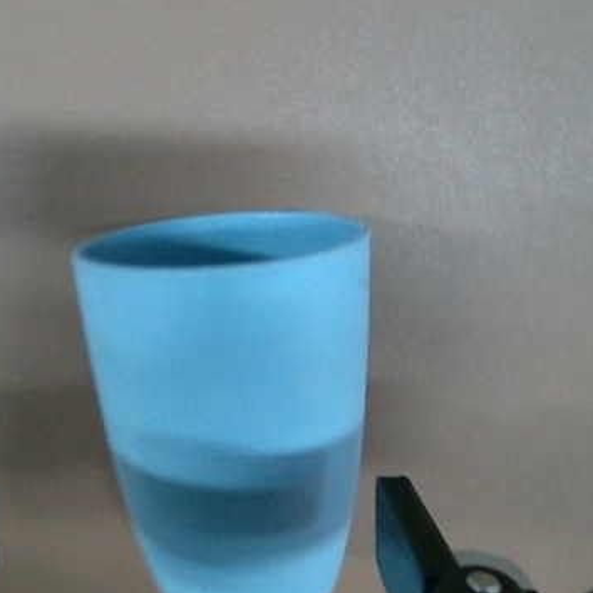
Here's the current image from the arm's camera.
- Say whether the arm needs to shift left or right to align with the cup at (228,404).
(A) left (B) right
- B
